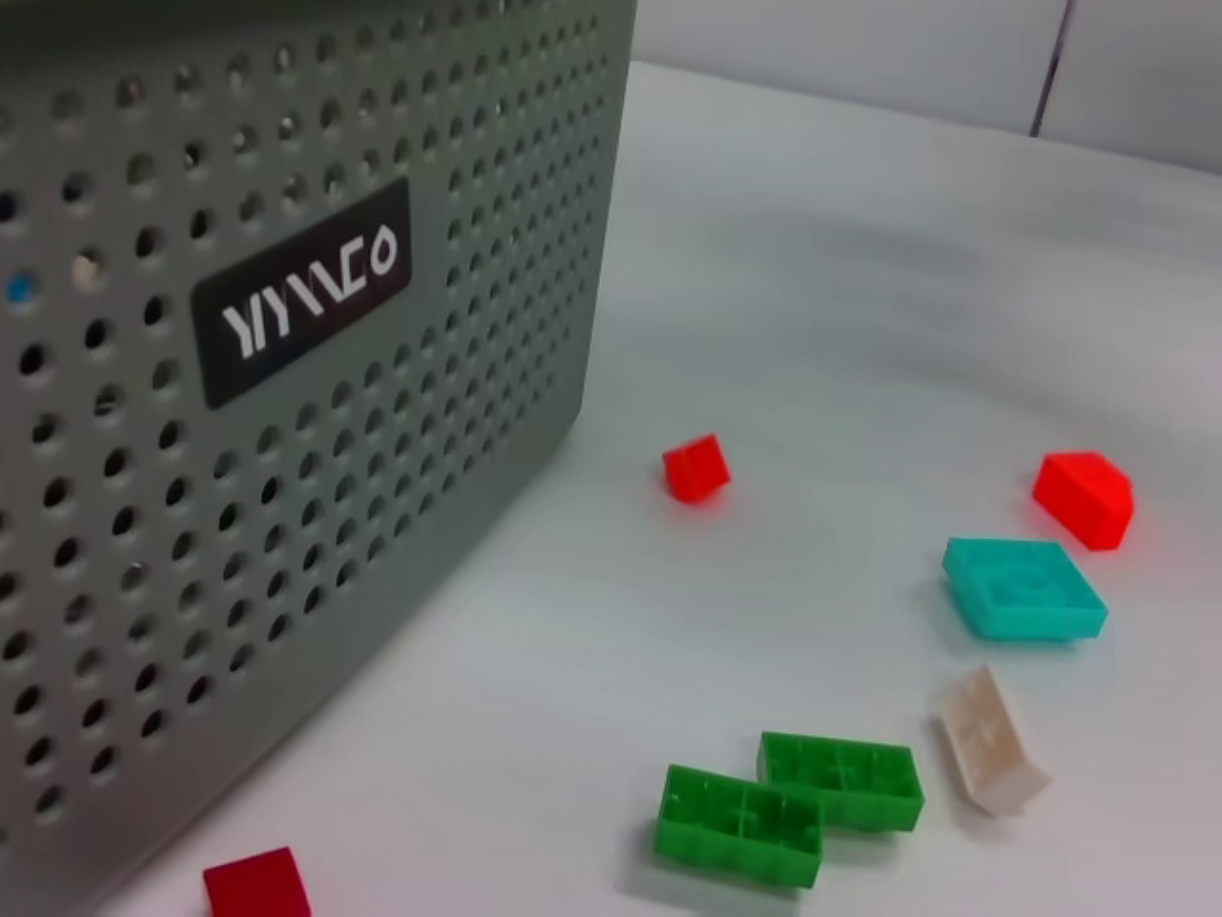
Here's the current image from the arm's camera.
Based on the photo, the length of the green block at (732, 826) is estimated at 31 mm.
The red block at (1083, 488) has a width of 32 mm.
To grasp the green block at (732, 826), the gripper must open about 17 mm.
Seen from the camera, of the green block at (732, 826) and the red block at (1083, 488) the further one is the red block.
